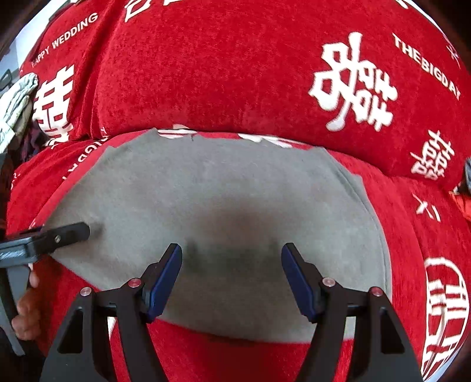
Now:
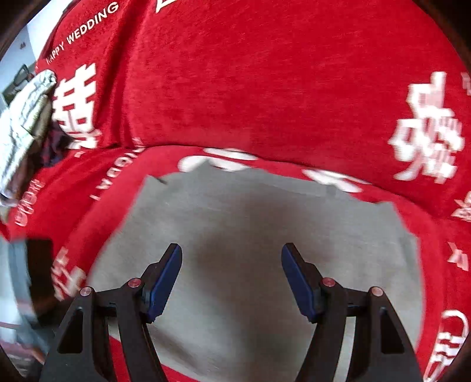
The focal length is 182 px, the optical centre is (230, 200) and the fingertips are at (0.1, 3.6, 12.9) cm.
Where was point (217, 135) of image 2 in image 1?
[163, 112]
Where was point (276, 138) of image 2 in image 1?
[209, 107]
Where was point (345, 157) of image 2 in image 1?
[273, 115]
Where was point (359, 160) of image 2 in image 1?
[287, 116]
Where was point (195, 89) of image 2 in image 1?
[148, 77]
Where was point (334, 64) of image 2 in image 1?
[250, 40]
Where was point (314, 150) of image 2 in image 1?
[243, 113]
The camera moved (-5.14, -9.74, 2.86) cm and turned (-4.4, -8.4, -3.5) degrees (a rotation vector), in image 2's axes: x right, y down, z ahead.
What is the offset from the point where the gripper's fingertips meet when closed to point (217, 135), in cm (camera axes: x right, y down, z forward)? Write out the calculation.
In image 1: (163, 112)
Lens distortion: too large to triangulate
Depth ≈ 28.9 cm
Right of the camera ≈ -2.3 cm
Down from the camera ≈ -11.0 cm
From the fingertips = (right, down, depth) - fingertips = (-2.3, -11.0, 28.9) - (0.1, 3.6, 12.9) = (-2.4, -14.6, 16.0) cm
Between the fingers? no
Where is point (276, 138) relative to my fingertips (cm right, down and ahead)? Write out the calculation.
In image 1: (209, 107)
Lens distortion: too large to triangulate
Depth ≈ 25.4 cm
Right of the camera ≈ 6.9 cm
Down from the camera ≈ -9.3 cm
From the fingertips = (right, down, depth) - fingertips = (6.9, -9.3, 25.4) - (0.1, 3.6, 12.9) = (6.8, -12.9, 12.5) cm
Between the fingers? no
